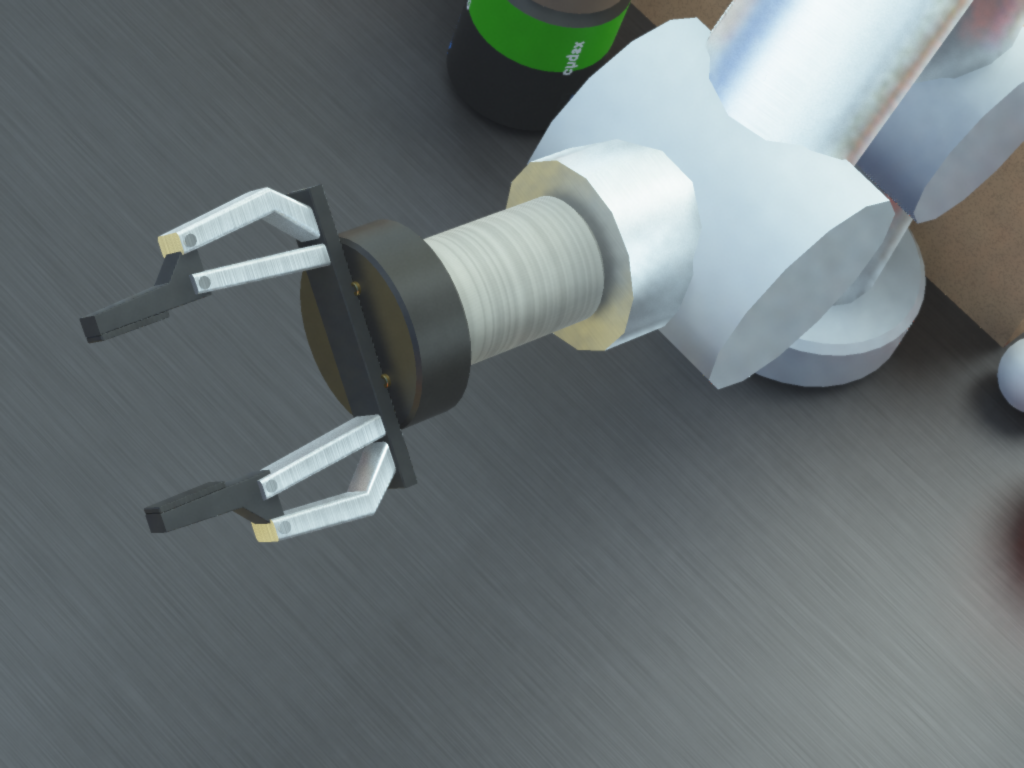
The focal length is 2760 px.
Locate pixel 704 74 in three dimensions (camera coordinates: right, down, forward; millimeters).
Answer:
(72, -116, 1034)

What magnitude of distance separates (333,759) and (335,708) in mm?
25

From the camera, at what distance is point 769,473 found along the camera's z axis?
4.387 ft

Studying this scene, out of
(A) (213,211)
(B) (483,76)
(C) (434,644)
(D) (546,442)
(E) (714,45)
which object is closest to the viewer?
(A) (213,211)

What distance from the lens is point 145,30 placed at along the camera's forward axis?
1.40m

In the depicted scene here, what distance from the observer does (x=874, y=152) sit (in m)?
1.25

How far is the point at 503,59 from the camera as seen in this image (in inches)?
54.38

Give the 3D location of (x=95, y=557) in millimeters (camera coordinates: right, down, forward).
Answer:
(-183, 76, 1213)

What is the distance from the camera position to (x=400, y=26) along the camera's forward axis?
4.739ft

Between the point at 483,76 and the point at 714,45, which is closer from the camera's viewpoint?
the point at 714,45

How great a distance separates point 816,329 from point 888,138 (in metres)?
0.14

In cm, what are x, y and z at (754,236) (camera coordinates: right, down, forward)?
(8.8, -5.4, 100.6)

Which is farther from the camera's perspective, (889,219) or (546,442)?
(546,442)

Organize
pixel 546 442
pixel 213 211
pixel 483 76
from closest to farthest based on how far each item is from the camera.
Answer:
pixel 213 211 → pixel 546 442 → pixel 483 76

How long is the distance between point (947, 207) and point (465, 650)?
30.7cm

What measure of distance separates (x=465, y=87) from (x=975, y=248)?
27.3cm

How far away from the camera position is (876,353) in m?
1.36

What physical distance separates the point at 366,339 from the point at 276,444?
12.47 inches

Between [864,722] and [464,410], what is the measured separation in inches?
9.35

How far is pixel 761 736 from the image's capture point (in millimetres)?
1249

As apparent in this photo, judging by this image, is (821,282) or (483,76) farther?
(483,76)

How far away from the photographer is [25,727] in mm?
1157

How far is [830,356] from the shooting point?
4.430ft
